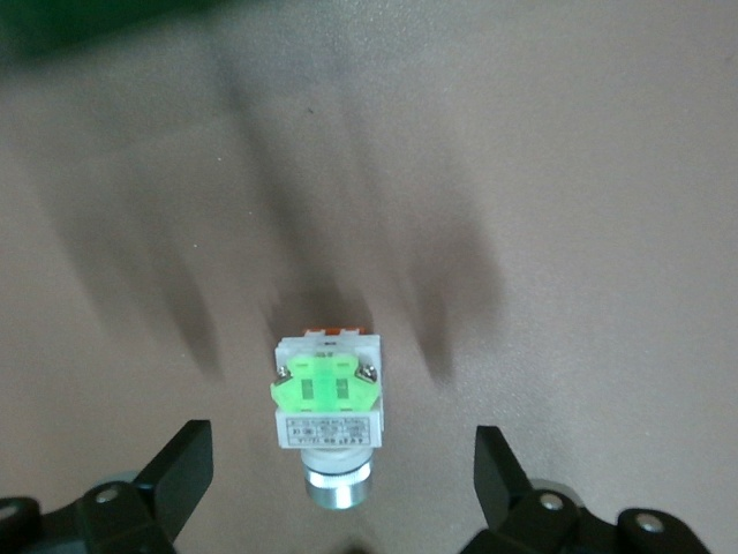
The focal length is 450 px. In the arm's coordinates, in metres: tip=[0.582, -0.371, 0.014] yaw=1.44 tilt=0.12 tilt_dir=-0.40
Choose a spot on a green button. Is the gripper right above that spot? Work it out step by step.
Green button: pixel (326, 405)
Going straight down, the gripper lands at: (344, 451)
Error right in the image ≈ -0.005 m
Error up in the image ≈ 0.021 m
Image right, in the arm's axes = (cos(yaw), sin(yaw)) = (cos(1.44), sin(1.44)) = (0.130, 0.991)
Image up, in the arm's axes = (-sin(yaw), cos(yaw)) = (-0.991, 0.130)
Move = error right * image right + error up * image up = -0.005 * (0.130, 0.991) + 0.021 * (-0.991, 0.130) = (-0.021, -0.002) m
New position = tip + move = (0.582, -0.371) + (-0.021, -0.002) = (0.561, -0.373) m
Distance to move = sqrt((-0.021)^2 + (-0.002)^2) = 0.021 m
Lined up (within 0.02 m)? 0.021 >= 0.02, so no
